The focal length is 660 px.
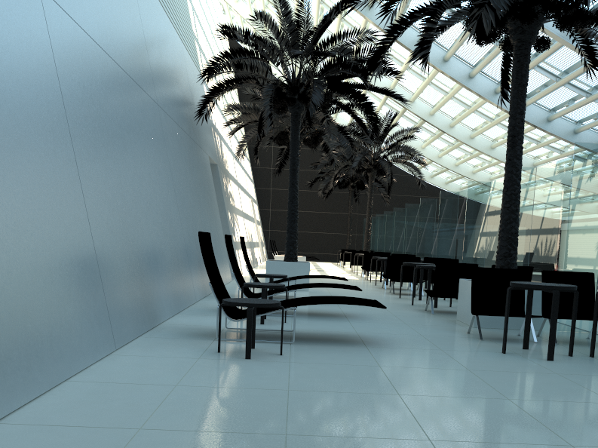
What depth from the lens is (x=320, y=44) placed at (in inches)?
613

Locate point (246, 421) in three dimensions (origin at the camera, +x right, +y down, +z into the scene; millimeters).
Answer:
(-319, 1180, 3837)

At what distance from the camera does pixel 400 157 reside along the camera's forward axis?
92.0ft

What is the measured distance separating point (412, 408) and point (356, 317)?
18.0 feet

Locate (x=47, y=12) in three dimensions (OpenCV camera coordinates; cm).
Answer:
(-224, -185, 624)

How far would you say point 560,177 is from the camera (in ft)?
36.0

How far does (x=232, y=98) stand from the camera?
33649 millimetres

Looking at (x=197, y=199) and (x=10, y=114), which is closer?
(x=10, y=114)

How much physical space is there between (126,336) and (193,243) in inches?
220

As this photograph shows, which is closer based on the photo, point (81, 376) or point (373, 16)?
point (81, 376)

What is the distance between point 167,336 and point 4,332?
3.19m

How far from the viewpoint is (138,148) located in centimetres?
894

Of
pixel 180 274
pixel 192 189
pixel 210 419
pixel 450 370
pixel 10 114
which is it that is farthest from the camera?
pixel 192 189

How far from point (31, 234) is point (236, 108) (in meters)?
16.4

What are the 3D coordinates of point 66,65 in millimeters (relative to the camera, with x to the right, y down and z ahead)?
(-2169, -1452, 6486)

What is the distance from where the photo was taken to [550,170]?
11.5 meters

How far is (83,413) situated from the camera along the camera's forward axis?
3859 millimetres

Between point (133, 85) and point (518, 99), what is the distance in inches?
215

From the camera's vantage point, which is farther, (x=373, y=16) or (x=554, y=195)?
(x=373, y=16)

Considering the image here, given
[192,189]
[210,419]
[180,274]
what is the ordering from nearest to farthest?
1. [210,419]
2. [180,274]
3. [192,189]

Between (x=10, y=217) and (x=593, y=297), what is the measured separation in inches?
281

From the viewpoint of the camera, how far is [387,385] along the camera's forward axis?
5.06 meters

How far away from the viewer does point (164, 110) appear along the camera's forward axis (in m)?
11.7
